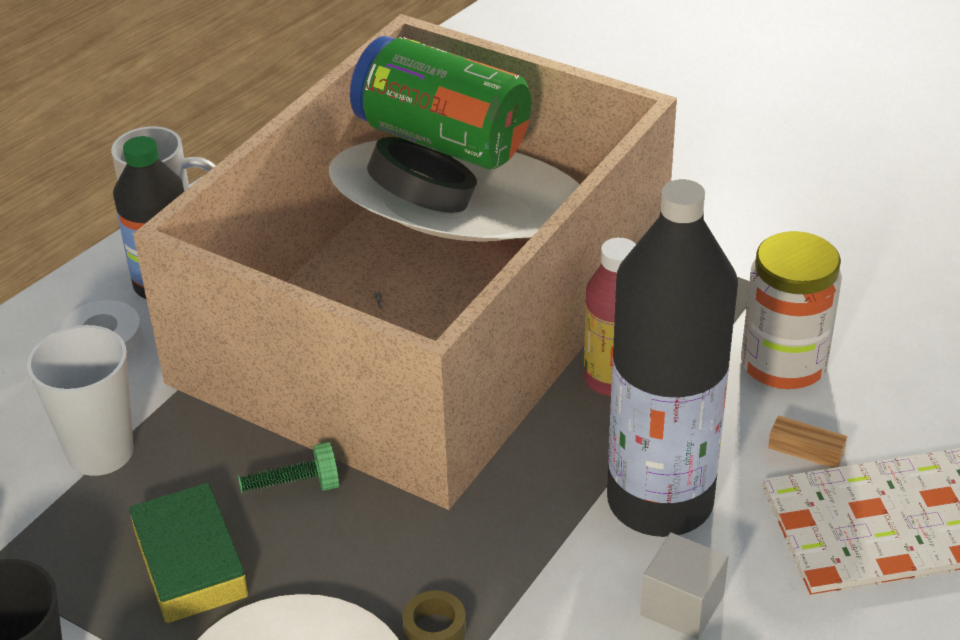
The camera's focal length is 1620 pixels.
1. Please determine how far apart the jar near (441,100) and the block near (683,585) are. Use metres. Number only.
0.49
2. Please determine how far apart the spot at (685,349) and the book near (871,520) are. Use metres. Number only.
0.25
3. Please determine how far apart the spot at (98,265) and the spot at (435,387) are. Use metres. Number only.
0.49
4. Please determine how far apart the spot at (956,518) and the spot at (394,318) are. Use metres. Number only.
0.53
